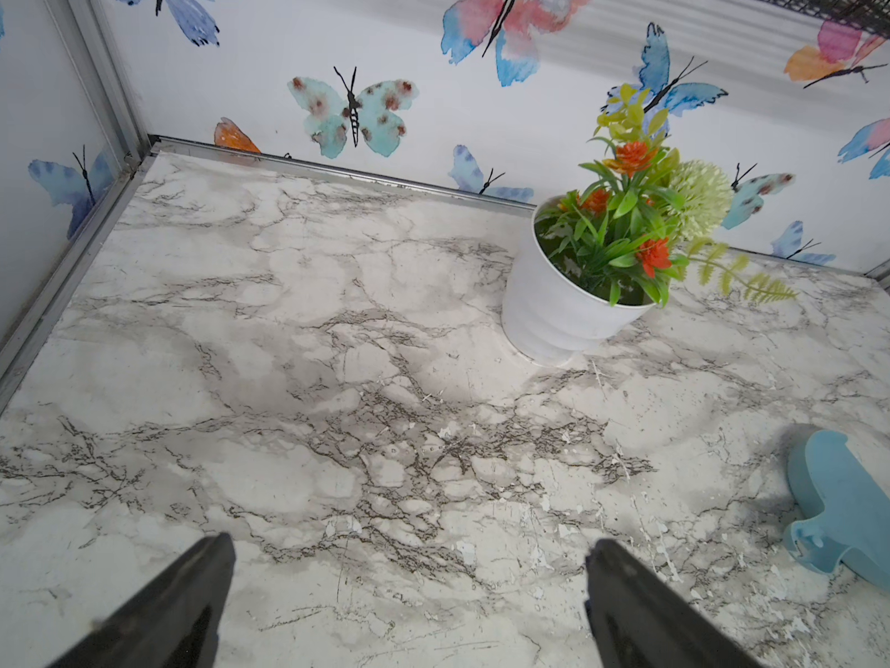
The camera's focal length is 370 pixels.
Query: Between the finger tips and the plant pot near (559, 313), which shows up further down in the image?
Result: the finger tips
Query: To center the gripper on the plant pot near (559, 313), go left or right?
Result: right
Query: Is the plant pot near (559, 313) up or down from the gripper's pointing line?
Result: down
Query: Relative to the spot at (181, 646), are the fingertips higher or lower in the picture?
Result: higher
